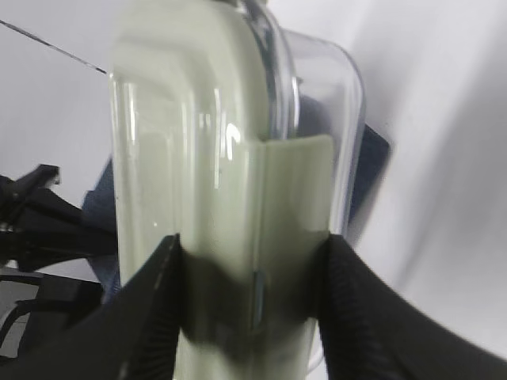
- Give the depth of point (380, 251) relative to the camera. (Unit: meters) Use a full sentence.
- The estimated depth of point (380, 251) from the camera is 0.338 meters.
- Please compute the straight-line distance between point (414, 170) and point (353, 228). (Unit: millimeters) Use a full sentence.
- The 3D distance between point (414, 170) and point (353, 228) comes to 78 millimeters.
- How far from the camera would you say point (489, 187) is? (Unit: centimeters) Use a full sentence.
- Measured from the camera, point (489, 187) is 28.8 centimeters away.
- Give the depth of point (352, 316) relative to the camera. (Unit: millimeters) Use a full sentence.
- Looking through the camera, point (352, 316) is about 78 millimeters away.
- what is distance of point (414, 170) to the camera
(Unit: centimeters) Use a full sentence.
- The z-distance from the camera to point (414, 170) is 33.9 centimeters.
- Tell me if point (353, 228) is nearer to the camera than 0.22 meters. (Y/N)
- N
